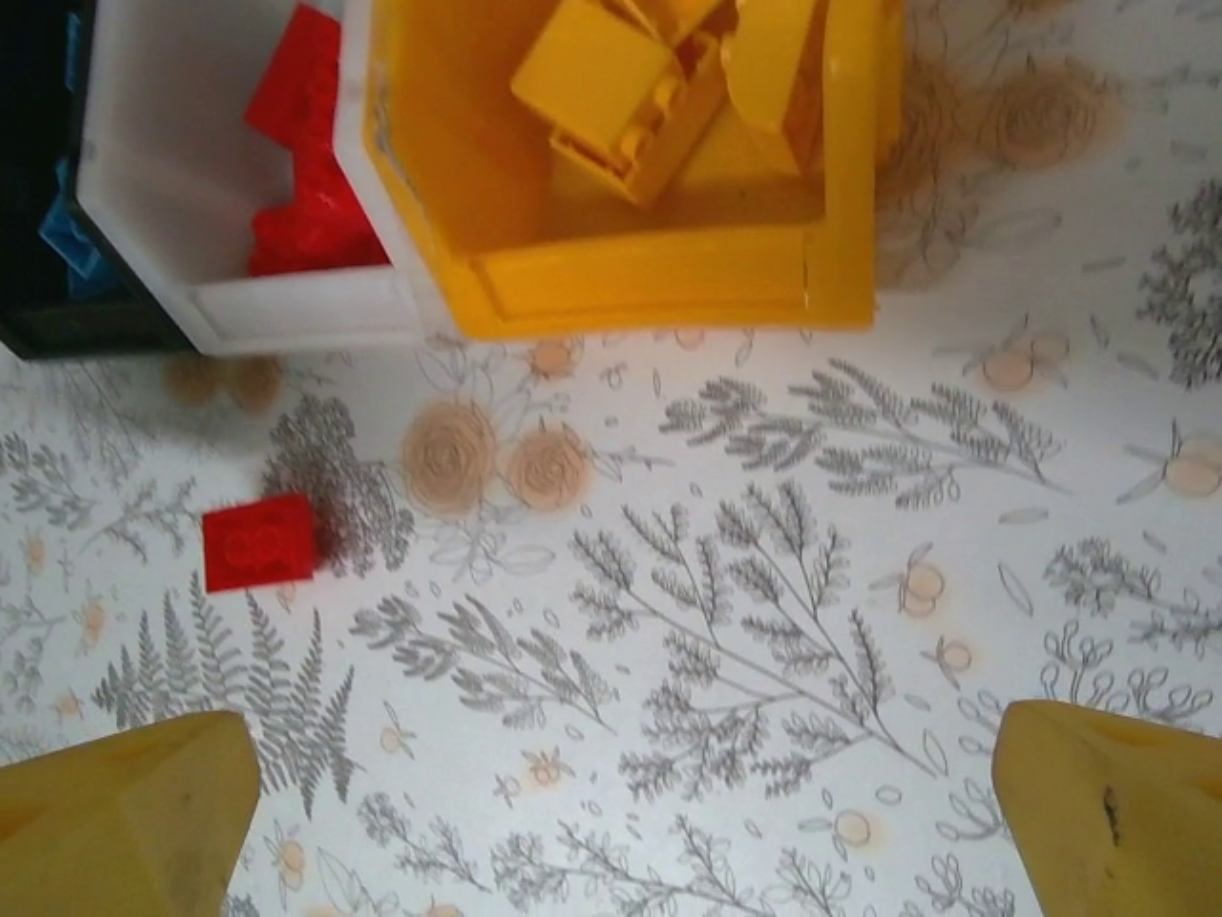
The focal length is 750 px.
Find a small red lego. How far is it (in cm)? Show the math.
Location: (256, 543)
Endpoints: (253, 503), (264, 582)
Apparent size = sqrt((264 - 253)^2 + (582 - 503)^2) = 80 px
Real size ≈ 2.9 cm
Depth = focal length * real size / apparent size = 750 * 2.9 / 80 = 27.2 cm
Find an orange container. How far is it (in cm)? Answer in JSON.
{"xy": [531, 249], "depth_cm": 20.4}
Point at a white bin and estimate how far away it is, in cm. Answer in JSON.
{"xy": [176, 176], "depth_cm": 25.6}
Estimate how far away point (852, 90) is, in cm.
14.6
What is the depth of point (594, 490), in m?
0.241
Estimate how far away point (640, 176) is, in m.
0.217
